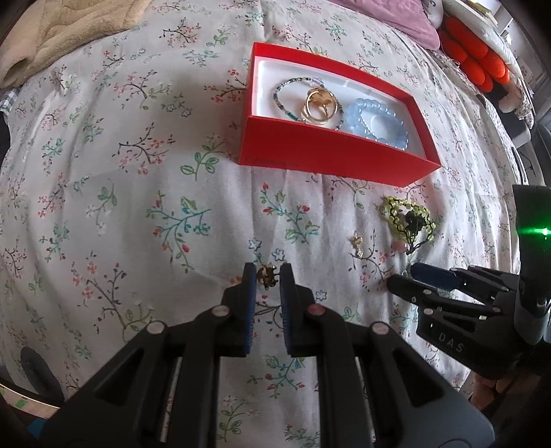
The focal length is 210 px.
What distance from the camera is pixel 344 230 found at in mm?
163

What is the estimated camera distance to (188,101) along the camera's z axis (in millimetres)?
163

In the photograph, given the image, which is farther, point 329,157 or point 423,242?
point 423,242

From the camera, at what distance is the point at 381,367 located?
1.83 inches

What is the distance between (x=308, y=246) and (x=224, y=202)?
68 millimetres

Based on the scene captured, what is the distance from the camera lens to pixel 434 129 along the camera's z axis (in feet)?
0.774

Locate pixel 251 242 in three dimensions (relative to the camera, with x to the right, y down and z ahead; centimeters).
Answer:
(-1.1, 1.7, 14.5)

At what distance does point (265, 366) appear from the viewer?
0.121 meters

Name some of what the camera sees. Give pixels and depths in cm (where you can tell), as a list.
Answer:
- small gold earring (266, 275): 12.4 cm
- thin beaded strand (286, 93)

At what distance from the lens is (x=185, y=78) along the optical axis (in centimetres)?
16.9

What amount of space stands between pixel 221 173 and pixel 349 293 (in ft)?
0.443

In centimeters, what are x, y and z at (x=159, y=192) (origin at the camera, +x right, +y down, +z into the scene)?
(-7.7, -1.8, 13.8)

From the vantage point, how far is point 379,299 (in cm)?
15.4

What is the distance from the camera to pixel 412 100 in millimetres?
167

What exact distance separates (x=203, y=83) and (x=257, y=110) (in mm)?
90

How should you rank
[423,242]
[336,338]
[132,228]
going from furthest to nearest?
[423,242] > [132,228] > [336,338]

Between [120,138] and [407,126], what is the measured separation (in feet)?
0.915

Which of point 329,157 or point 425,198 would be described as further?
point 425,198
